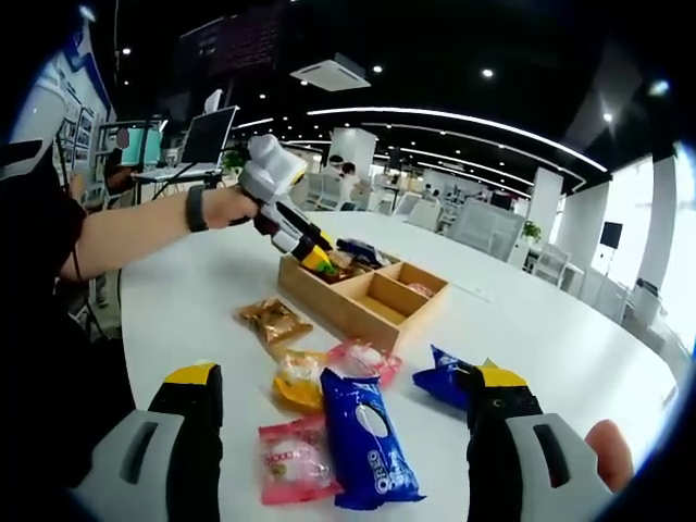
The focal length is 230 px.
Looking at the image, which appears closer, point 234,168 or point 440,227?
point 234,168

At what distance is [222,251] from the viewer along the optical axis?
410 mm

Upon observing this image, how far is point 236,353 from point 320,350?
3.51 inches

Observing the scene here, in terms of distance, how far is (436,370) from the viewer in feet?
0.618

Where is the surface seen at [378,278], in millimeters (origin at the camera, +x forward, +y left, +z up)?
(342, -50, -21)

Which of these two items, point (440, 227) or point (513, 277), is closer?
point (513, 277)

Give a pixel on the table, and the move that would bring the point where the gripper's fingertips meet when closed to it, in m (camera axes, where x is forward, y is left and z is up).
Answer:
[197, 315], offset (0.103, 0.191, -0.007)

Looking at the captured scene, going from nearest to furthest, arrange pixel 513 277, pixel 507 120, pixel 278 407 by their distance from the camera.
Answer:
pixel 278 407 < pixel 513 277 < pixel 507 120

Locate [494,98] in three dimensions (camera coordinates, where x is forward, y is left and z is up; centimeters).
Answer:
(210.9, -213.6, 239.5)

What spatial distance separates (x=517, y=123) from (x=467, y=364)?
4243 mm

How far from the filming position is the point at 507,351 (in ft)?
0.899

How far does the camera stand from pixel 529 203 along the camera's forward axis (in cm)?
391.4

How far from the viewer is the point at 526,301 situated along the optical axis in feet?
1.572

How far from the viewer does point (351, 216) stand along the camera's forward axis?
0.999 meters

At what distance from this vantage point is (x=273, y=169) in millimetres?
253

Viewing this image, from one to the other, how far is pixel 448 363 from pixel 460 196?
5503 mm

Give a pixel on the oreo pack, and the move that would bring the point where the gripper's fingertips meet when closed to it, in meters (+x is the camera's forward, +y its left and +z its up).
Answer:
[370, 440], offset (-0.017, -0.004, -0.054)

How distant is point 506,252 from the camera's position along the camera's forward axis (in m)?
1.030

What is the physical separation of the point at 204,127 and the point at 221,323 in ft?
2.835
